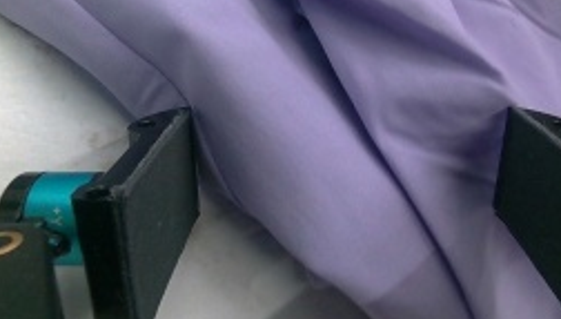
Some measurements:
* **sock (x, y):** can't see any sock
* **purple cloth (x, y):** <357, 79>
